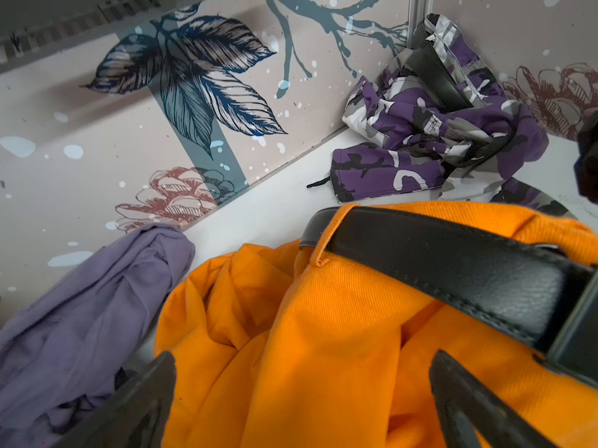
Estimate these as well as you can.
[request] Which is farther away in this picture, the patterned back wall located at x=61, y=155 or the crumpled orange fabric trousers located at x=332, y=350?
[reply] The patterned back wall.
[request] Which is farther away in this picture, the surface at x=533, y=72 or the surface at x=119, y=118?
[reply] The surface at x=533, y=72.
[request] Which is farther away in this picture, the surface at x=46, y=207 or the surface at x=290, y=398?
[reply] The surface at x=46, y=207.
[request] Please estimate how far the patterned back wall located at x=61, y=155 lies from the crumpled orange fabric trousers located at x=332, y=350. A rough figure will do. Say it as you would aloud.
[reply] Fifty-one centimetres.
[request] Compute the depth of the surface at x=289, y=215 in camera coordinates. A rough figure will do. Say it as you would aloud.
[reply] Fifty centimetres.
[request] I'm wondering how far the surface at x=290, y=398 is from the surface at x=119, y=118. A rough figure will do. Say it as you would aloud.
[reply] Forty-nine centimetres.
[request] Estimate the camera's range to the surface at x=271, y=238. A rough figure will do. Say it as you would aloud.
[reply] Forty-eight centimetres.
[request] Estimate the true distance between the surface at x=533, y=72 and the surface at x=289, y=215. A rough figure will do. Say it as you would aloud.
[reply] Fifty-eight centimetres.
